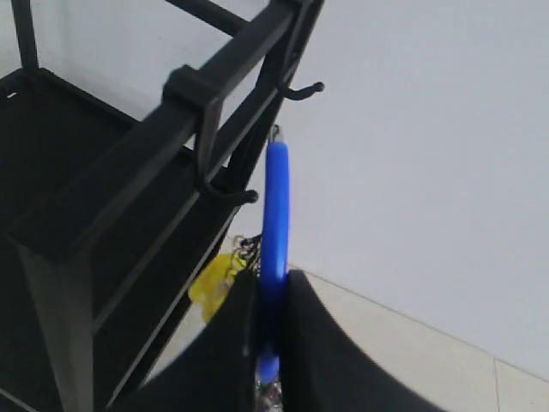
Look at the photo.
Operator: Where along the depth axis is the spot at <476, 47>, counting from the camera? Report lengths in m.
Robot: 0.308 m
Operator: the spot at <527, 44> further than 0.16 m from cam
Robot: yes
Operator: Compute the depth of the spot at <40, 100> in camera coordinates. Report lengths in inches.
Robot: 15.1 in
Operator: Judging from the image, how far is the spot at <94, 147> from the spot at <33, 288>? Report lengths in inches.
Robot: 11.2 in
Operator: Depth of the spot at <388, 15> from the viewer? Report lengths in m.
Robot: 0.311 m
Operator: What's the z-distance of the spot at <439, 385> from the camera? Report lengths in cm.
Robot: 51.8 cm
